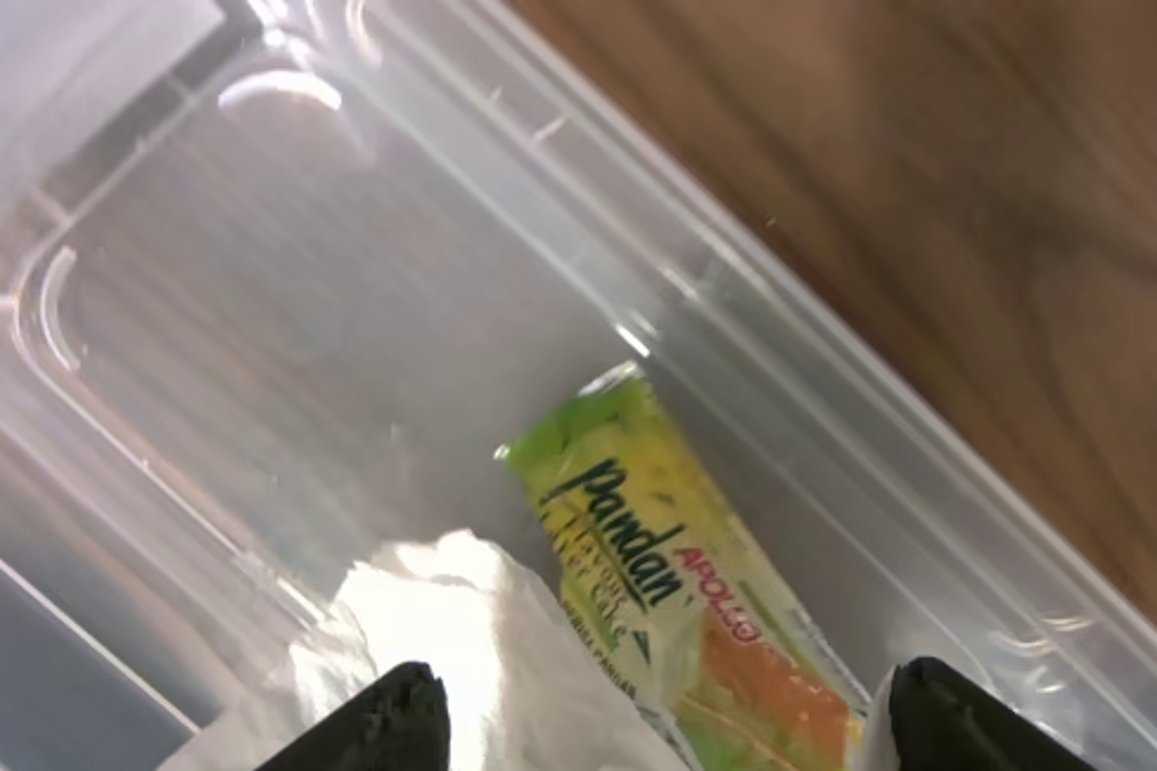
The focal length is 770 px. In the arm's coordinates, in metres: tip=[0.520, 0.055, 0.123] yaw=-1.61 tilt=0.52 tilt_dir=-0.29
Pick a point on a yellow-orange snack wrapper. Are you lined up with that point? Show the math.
Yellow-orange snack wrapper: at (693, 603)
Going straight down, the gripper lands at: (602, 587)
Gap right in the image ≈ 0.021 m
Gap up in the image ≈ -0.004 m
Image right, in the arm's axes = (cos(yaw), sin(yaw)) = (cos(-1.61), sin(-1.61)) = (-0.039, -0.999)
Image up, in the arm's axes = (-sin(yaw), cos(yaw)) = (0.999, -0.039)
Move = gap right · image right + gap up · image up = 0.021 · (-0.039, -0.999) + (-0.004) · (0.999, -0.039) = (-0.005, -0.021) m
New position = tip + move = (0.520, 0.055) + (-0.005, -0.021) = (0.515, 0.034) m
Length of the move = √((-0.005)² + (-0.021)²) = 0.022 m
Lined up (within 0.02 m)? 0.022 ≥ 0.02, so no
